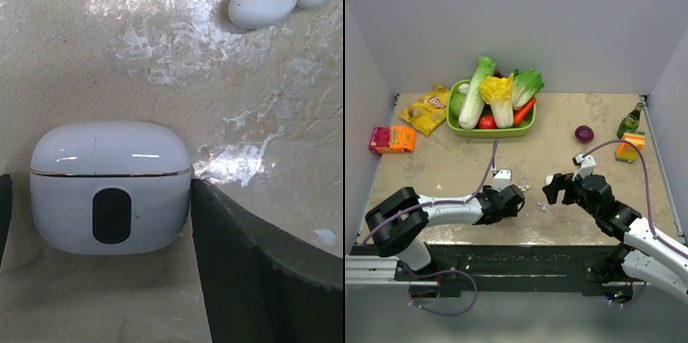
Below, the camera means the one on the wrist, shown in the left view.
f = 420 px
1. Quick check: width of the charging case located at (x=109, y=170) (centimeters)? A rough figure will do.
5 cm
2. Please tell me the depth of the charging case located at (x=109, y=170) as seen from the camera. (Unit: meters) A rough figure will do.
0.13 m
